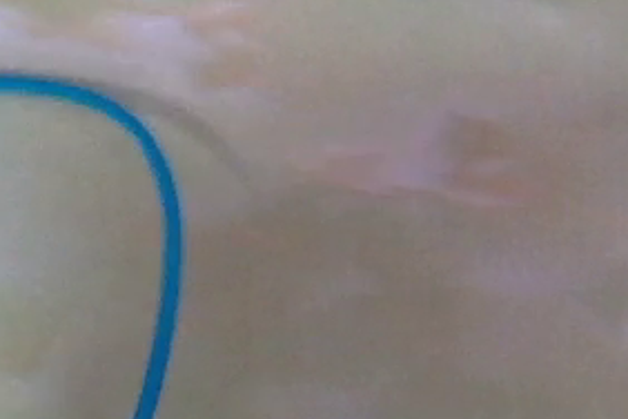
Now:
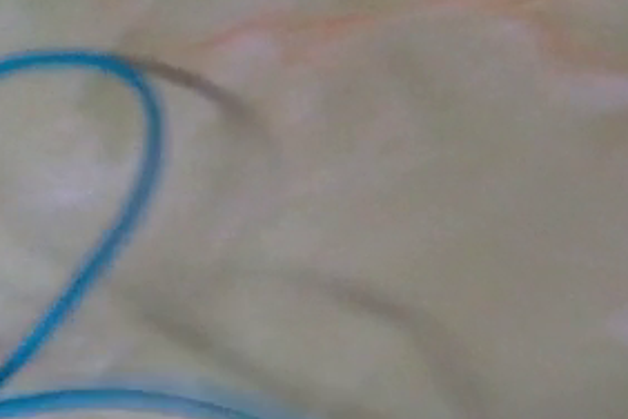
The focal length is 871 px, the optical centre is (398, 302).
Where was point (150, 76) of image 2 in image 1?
out of view
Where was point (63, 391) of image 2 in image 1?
out of view
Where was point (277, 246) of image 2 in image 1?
out of view
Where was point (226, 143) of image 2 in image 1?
out of view
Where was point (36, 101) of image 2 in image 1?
out of view
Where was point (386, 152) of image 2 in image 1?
out of view
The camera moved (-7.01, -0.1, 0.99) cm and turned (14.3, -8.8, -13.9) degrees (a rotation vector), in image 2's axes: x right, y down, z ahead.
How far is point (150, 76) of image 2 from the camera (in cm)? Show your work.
In image 1: out of view, so can't triangulate
Estimated depth ≈ 12.0 cm
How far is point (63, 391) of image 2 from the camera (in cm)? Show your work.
In image 1: out of view, so can't triangulate
Estimated depth ≈ 11.4 cm
